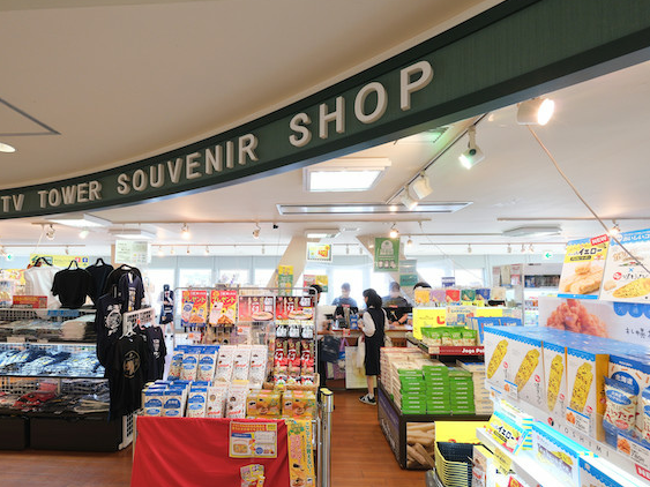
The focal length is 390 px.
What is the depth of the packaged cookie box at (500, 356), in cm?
209.6
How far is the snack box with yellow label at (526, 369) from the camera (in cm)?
181.2
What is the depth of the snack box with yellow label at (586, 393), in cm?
140.4
